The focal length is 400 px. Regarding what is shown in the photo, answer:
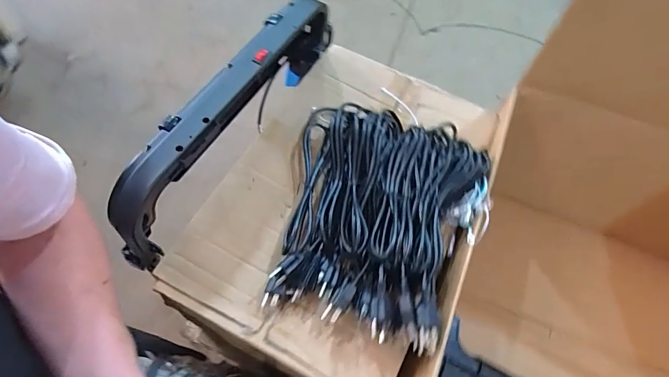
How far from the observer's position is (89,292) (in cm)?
40.8

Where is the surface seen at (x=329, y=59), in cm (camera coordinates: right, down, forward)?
(-1.1, -25.0, 77.6)

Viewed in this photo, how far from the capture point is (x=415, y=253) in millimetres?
532

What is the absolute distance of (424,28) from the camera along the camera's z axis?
225.7cm

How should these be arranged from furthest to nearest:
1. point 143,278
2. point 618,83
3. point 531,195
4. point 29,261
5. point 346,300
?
point 143,278 > point 531,195 > point 618,83 > point 346,300 > point 29,261

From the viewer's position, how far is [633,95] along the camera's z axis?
666 mm

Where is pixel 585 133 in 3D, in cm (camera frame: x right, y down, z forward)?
(47.5, -10.4, 75.5)

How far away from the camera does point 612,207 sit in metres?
0.82

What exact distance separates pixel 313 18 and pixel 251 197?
0.33m

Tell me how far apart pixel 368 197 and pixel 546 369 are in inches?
19.24

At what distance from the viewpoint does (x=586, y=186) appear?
32.39 inches

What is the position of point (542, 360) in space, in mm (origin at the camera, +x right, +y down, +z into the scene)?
(390, 323, 749)

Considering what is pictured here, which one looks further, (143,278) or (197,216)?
(143,278)

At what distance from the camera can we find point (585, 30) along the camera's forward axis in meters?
0.60

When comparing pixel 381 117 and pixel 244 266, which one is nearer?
pixel 244 266

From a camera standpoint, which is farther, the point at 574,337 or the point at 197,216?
the point at 574,337

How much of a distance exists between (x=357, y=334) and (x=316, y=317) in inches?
2.29

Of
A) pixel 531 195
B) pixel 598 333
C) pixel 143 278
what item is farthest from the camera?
pixel 143 278

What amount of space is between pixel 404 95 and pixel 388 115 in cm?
11.5

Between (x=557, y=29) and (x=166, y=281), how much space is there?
68.4 cm

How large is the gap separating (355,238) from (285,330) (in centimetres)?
15.5

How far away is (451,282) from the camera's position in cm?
53.7

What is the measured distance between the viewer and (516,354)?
73.9cm
